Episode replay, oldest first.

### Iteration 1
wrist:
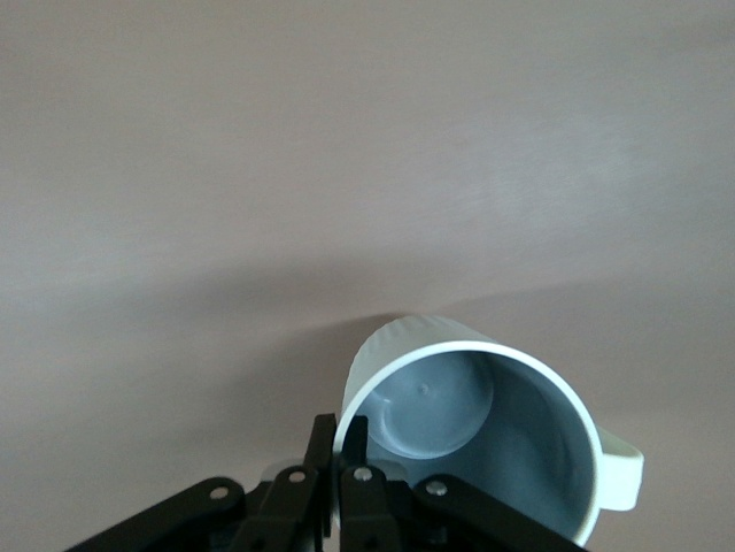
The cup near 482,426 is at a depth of 0.22 m.

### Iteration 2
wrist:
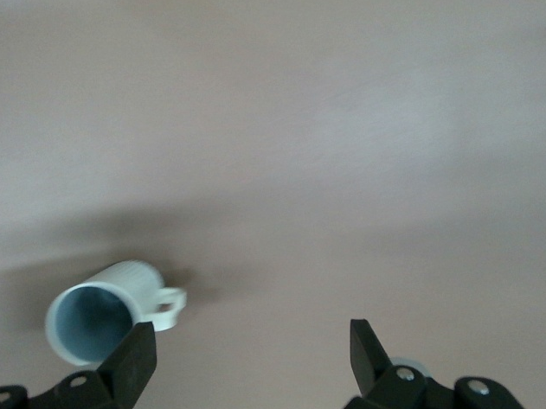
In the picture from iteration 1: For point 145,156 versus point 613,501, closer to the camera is point 613,501.
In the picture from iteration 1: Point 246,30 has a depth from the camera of 0.26 m.
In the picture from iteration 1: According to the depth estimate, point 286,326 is 0.27 m from the camera.
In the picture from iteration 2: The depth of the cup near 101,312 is 0.37 m.
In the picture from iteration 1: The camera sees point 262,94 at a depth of 0.26 m.
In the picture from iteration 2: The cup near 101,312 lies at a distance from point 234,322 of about 0.15 m.
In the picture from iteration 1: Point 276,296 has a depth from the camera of 0.27 m.
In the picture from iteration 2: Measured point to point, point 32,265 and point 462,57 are 0.57 m apart.
